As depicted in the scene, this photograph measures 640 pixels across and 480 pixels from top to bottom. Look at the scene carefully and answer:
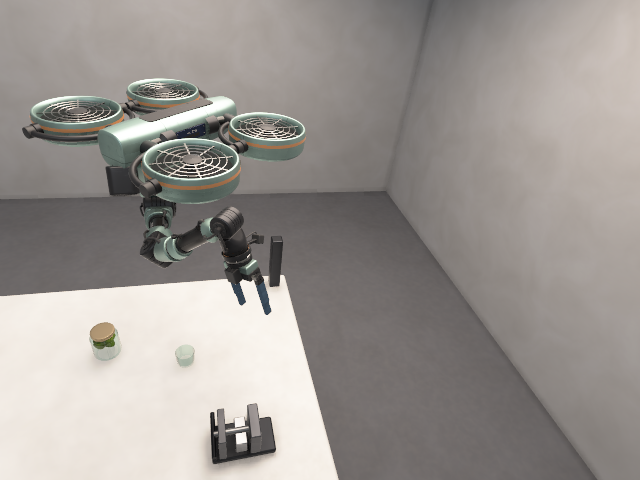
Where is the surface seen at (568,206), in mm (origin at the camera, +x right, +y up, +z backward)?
(1443, 195, -2335)

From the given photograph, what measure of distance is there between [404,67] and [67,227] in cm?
338.2

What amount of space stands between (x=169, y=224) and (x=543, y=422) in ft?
8.290

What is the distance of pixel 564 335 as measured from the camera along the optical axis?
2.408 metres

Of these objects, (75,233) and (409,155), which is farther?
(409,155)

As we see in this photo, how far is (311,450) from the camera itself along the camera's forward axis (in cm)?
145.4

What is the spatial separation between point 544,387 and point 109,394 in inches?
98.32

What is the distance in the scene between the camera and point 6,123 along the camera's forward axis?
3310 millimetres

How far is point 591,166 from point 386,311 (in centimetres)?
163.8

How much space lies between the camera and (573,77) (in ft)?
7.415

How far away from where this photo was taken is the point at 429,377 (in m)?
2.663

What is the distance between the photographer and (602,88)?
2.101m

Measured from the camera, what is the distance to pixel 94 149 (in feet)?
11.828

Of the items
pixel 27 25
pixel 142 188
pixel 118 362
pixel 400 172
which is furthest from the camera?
pixel 400 172

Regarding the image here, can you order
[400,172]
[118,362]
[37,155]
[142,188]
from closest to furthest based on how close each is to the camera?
[142,188]
[118,362]
[37,155]
[400,172]

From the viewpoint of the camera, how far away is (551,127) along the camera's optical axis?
2.420 m

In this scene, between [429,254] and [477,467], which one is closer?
[477,467]

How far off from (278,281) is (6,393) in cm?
117.7

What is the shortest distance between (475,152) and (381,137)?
1.331 meters

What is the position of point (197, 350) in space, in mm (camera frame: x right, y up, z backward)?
(-530, -478, -1738)

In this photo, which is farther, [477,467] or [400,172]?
[400,172]

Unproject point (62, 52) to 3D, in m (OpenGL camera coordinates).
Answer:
(-1.994, 1.452, -3.113)

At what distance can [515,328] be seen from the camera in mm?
2796
